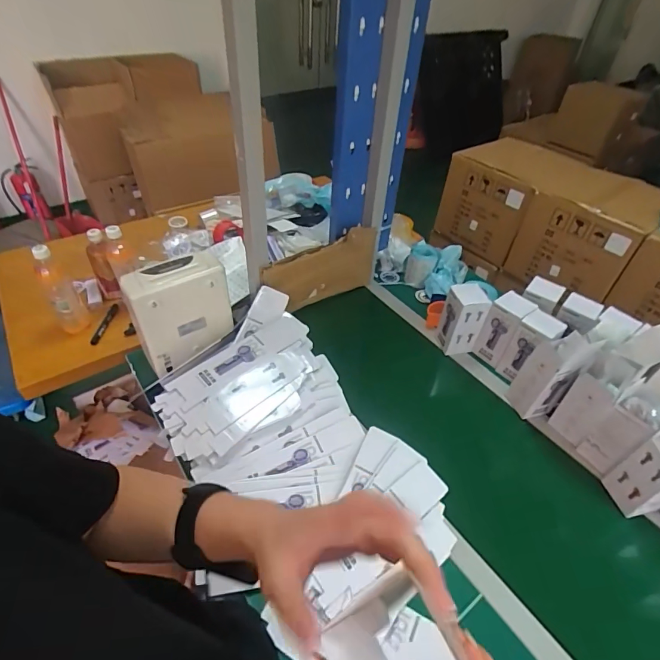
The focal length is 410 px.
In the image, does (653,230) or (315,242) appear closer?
(315,242)

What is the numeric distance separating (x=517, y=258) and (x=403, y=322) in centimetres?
77.5

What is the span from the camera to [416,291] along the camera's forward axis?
3.869 ft

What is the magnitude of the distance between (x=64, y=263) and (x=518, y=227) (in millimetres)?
1520

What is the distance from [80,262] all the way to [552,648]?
1377 millimetres

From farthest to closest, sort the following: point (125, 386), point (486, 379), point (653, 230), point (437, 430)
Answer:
point (125, 386) → point (653, 230) → point (437, 430) → point (486, 379)

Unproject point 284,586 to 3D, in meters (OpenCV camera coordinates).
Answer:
(-0.031, 0.175, 0.278)

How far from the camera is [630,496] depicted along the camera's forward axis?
2.349 ft

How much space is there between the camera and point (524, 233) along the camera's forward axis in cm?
151.4

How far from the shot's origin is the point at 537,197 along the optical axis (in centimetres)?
146.1

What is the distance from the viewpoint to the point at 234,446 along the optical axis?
0.717 m

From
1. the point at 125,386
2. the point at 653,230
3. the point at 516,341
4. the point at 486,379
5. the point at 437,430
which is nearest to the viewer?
the point at 516,341

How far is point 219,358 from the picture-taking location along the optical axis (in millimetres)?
812

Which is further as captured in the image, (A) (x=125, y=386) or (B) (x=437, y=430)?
(A) (x=125, y=386)

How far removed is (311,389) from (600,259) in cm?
116.8

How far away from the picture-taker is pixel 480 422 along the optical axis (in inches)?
40.34

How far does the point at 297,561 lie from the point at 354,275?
86.3 cm

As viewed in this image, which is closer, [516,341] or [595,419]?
[595,419]

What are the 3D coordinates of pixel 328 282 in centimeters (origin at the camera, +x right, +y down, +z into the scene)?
(-0.4, -12.8, 109.5)

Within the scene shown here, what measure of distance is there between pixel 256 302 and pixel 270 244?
0.291m

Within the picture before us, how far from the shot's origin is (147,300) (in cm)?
75.4

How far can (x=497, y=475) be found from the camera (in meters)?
1.001

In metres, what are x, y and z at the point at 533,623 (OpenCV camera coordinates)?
(0.307, 0.443, 0.613)
